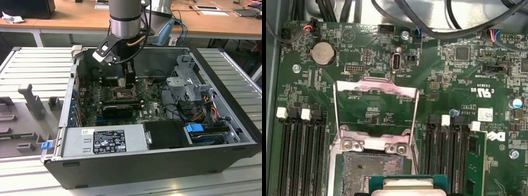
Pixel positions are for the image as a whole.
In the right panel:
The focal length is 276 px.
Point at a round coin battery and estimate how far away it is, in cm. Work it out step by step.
Location: (322, 54)
Edges: (314, 44), (332, 62)
Span in the image = sqrt((332 - 314)**2 + (62 - 44)**2) = 25 px
Real span ~ 2.3 cm
Distance = focal length * real span / span in the image = 276 * 2.3 / 25 = 25.4 cm
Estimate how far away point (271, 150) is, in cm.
23.8
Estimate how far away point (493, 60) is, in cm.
24.3
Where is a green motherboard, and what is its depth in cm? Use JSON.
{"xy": [498, 74], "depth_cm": 24.1}
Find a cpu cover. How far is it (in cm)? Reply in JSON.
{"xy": [376, 86], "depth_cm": 24.1}
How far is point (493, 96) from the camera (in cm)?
24.0
